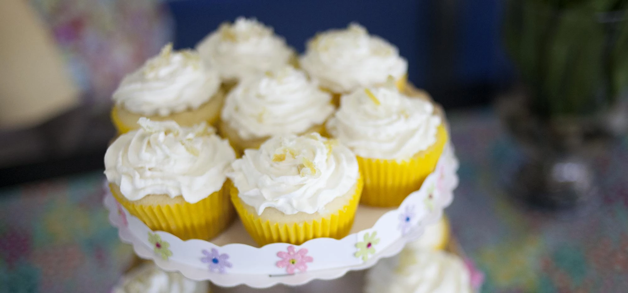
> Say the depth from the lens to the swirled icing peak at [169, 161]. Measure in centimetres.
35.6 cm.
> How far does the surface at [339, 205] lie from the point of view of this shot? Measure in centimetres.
35.3 cm.
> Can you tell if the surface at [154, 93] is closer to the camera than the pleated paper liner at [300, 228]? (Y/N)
N.
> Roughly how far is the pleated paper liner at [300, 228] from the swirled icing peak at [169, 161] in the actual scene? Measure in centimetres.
8.0 cm.
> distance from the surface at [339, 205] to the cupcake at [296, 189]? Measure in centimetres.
2.8 cm.
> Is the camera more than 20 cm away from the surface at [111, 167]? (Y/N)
Y.
